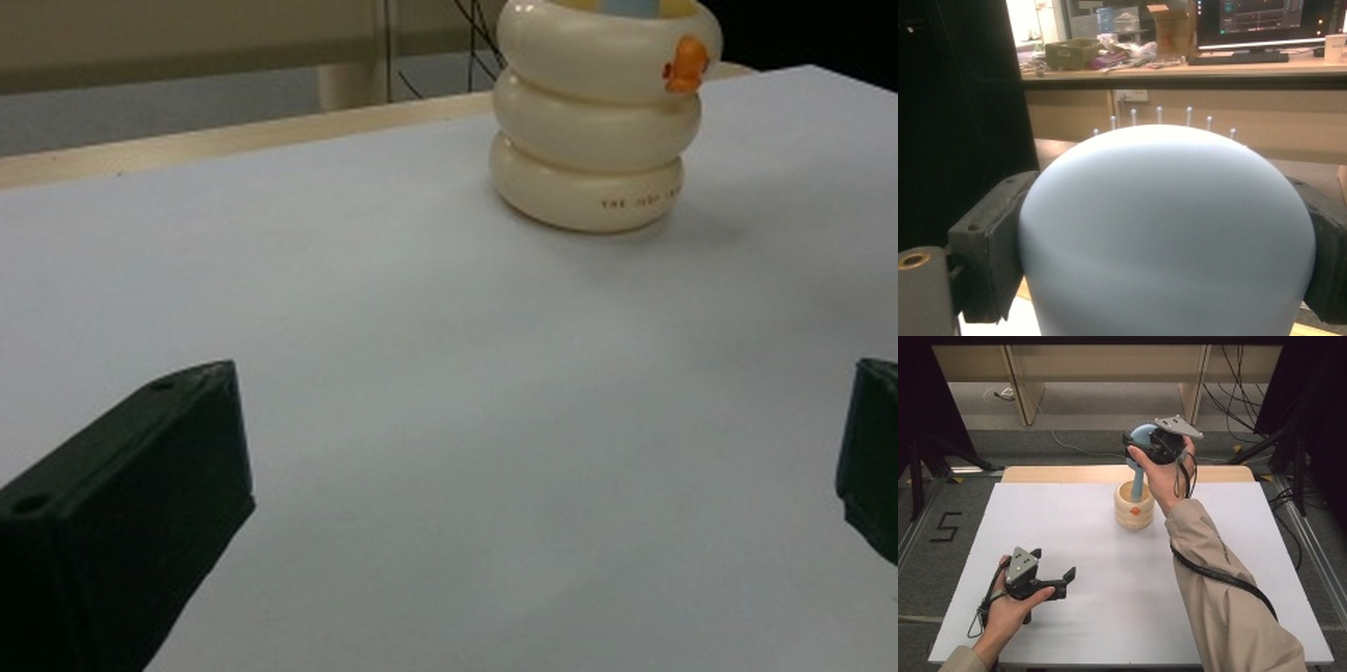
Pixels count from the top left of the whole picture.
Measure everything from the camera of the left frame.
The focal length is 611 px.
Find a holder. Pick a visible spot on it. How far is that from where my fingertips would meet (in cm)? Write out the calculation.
Where the fingertips would meet: at (546, 375), depth ≈ 11.4 cm
Holder: at (596, 119), depth ≈ 26.9 cm
Forward = object depth − fingertip depth = 26.9 − 11.4 = 15.5 cm
Right of the fingertips ≈ 3.6 cm
Down from the fingertips ≈ -10.4 cm
Total distance = √(forward² + right² + down²) = √(15.5² + 3.6² + (-10.4)²) = 19.0 cm
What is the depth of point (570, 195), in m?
0.29
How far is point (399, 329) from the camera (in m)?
0.25
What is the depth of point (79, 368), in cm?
21.7
